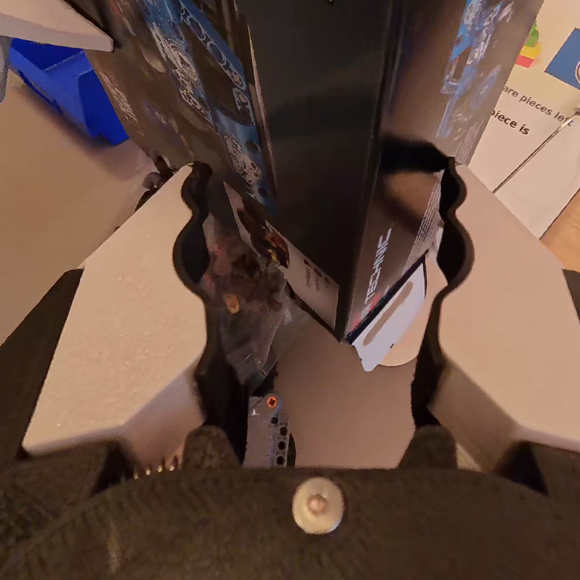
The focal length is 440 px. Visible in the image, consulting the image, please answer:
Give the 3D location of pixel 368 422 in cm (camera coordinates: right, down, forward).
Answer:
(5.9, 9.0, 34.2)

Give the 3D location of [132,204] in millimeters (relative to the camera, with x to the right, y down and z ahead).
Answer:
(-157, -93, 443)

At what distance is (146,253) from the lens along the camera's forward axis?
3.71 inches

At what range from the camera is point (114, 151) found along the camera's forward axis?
1.559 feet

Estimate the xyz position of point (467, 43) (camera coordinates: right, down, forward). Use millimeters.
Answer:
(39, -55, 84)

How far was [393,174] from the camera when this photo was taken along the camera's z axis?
4.14 inches

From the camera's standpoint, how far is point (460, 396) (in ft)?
0.234

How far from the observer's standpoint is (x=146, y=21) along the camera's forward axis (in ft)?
0.416

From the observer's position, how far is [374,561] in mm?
51

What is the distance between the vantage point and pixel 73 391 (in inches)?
2.84

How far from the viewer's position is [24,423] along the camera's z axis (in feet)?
0.227

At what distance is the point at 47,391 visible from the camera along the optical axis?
0.072 m
